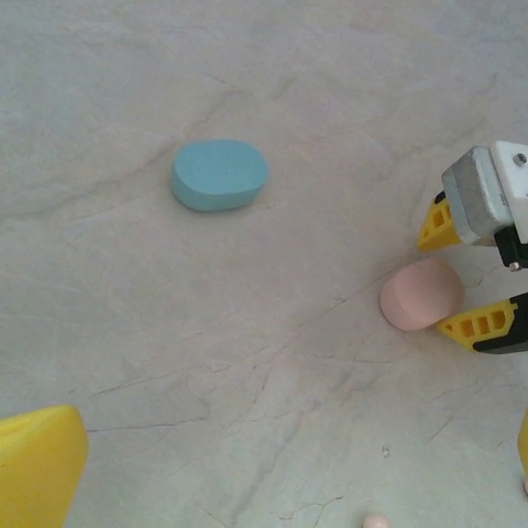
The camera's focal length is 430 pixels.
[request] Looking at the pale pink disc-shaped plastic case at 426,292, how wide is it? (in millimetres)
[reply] ~40 millimetres
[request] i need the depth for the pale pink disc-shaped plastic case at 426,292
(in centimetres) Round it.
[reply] ~28 centimetres
